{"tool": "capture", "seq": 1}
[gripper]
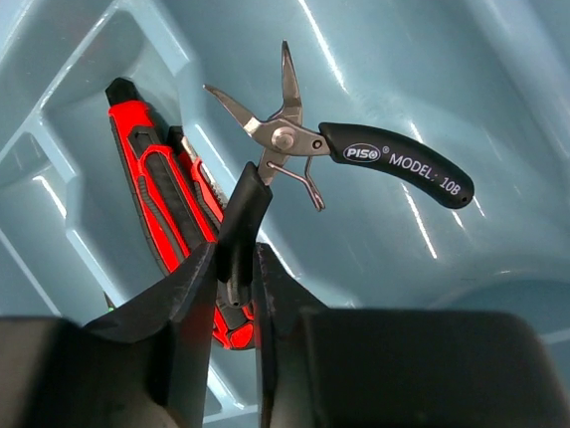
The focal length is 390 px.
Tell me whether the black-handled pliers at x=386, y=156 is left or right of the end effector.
right

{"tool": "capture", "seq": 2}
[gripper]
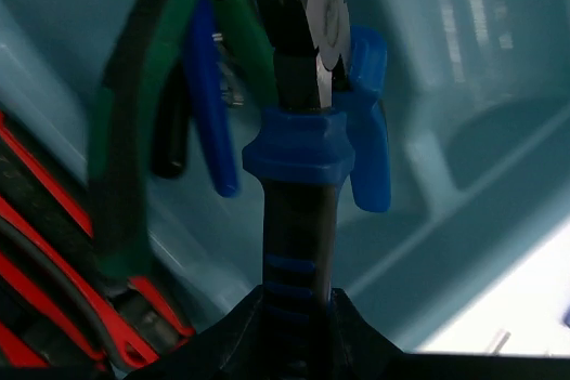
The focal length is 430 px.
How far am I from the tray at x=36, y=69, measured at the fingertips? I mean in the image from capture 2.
10.2 centimetres

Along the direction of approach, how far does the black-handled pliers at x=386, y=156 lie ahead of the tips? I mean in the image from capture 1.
1.1 centimetres

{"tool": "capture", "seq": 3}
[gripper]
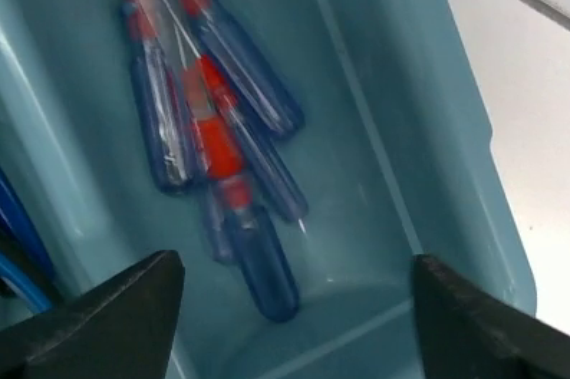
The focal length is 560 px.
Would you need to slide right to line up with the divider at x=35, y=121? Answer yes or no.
no

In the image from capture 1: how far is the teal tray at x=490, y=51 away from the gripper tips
11.2 centimetres

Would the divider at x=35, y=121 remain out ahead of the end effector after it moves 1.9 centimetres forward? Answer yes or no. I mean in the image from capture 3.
yes

